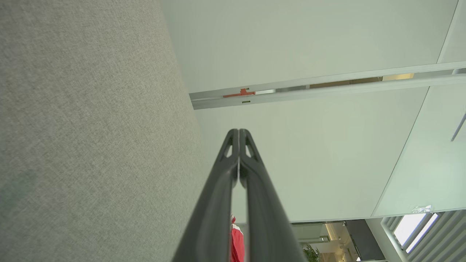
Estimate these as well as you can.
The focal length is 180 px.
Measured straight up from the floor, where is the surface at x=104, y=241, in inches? 0.0
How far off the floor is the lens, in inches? 6.4
